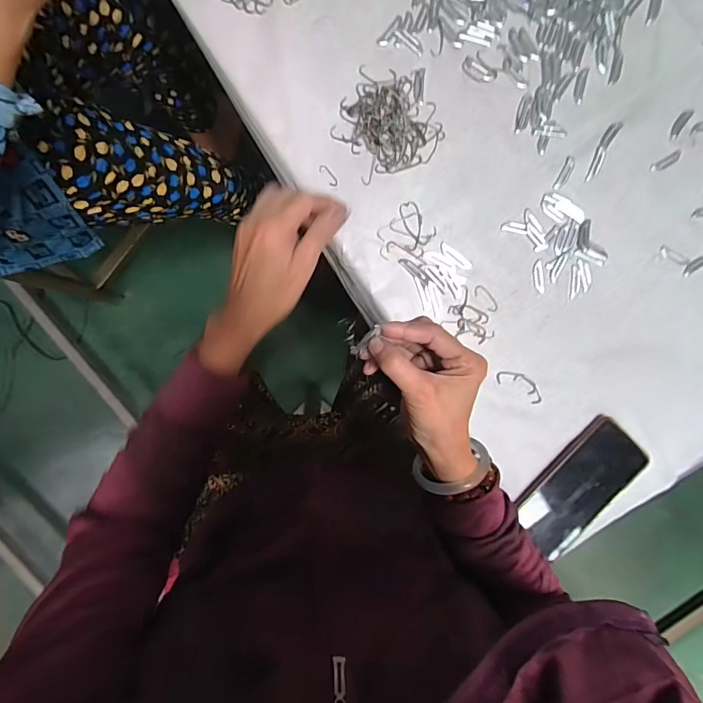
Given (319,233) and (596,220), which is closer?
(319,233)

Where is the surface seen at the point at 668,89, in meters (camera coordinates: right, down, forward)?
(0.345, -0.285, 0.460)

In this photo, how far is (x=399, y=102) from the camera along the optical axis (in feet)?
1.446

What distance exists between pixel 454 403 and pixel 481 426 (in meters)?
0.190

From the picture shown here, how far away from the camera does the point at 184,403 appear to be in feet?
1.116

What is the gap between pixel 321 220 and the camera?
32.6cm

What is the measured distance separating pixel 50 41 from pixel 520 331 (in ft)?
2.245

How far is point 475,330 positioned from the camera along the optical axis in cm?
46.6

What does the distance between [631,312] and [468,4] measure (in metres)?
0.376

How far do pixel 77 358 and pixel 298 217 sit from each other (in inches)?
41.78

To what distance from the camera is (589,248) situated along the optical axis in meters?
0.464

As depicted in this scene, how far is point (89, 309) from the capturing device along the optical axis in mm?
1191

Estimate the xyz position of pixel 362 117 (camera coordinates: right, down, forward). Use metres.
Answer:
(0.012, -0.244, 0.439)

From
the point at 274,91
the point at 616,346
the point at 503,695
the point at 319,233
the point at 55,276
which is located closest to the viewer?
the point at 503,695

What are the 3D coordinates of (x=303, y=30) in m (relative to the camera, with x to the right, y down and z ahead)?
(-0.049, -0.329, 0.433)

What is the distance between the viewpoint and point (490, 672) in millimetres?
180

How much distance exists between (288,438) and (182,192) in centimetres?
39.8

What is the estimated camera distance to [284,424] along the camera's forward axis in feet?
1.991

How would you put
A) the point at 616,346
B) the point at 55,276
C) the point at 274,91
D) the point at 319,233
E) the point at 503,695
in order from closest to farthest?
the point at 503,695 < the point at 319,233 < the point at 274,91 < the point at 616,346 < the point at 55,276

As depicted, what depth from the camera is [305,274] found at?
0.331 m

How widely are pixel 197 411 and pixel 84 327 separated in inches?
42.17

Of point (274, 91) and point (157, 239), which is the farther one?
point (157, 239)
